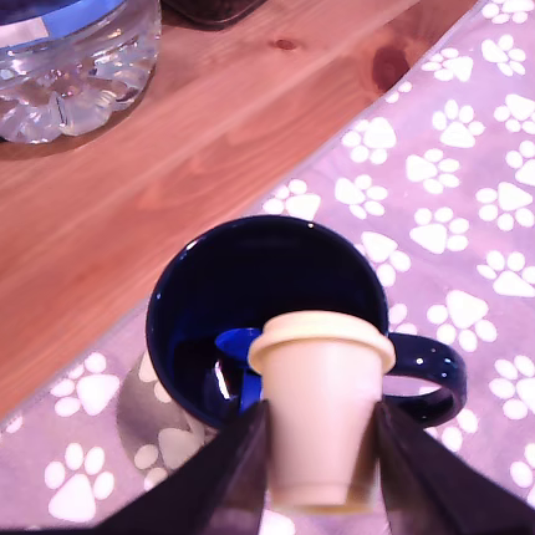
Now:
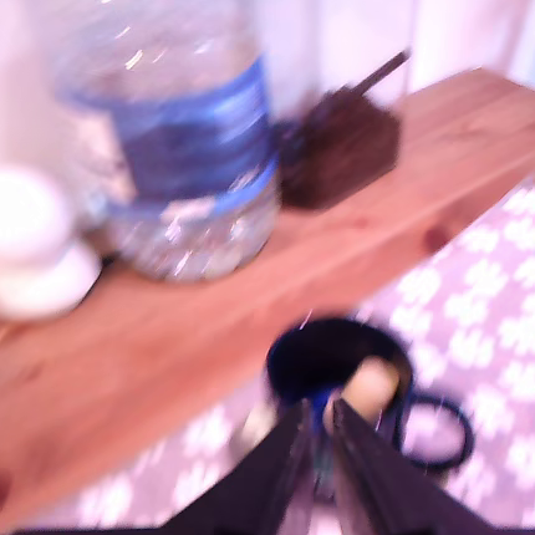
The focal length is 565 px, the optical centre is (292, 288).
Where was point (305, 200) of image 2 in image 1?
[206, 5]
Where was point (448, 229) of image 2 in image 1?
[406, 51]
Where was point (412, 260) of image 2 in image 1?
[359, 100]
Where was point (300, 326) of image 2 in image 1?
[205, 242]
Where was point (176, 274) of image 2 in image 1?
[19, 133]
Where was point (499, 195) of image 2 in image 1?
[472, 0]
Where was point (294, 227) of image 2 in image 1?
[193, 48]
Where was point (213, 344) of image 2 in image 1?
[86, 242]
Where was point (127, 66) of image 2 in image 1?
out of view
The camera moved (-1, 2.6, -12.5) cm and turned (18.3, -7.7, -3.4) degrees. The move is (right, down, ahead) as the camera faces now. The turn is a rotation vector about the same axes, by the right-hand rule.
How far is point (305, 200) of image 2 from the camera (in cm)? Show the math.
In image 1: (206, 5)
Lens distortion: small
Corrected for the turn = (206, 5) rotated by (-18.3, 7.7, 3.4) degrees = (298, 205)
Shift in x = 298 - 305 = -7 px, too small to triangulate
Depth by eye ≈ 54.5 cm
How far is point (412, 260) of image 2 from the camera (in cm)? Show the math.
In image 1: (359, 100)
Lens distortion: small
Corrected for the turn = (359, 100) rotated by (-18.3, 7.7, 3.4) degrees = (438, 291)
Shift in y = 291 - 260 = 31 px
Pixels from centre = 291 - 288 = 3 px
Depth = (focal length * move down - pixels from centre * move ahead) / shift = (565 * 2.6 - 3 * (-12.5)) / 31 = (1469 - (-37.5)) / 31 = 1506.5 / 31 = 48.6 cm
